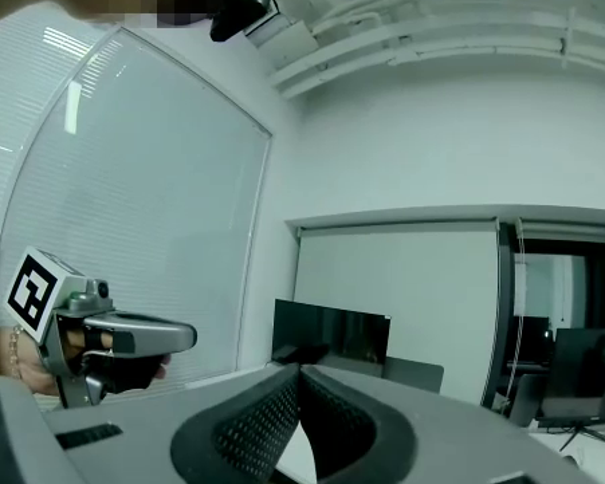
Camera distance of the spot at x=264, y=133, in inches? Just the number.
57.2
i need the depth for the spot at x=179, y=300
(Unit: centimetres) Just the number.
91.5
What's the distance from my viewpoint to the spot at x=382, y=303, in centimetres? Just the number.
115.3
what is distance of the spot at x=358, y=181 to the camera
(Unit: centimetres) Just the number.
130.2
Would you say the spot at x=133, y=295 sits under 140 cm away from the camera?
Yes.
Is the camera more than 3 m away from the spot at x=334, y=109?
No.
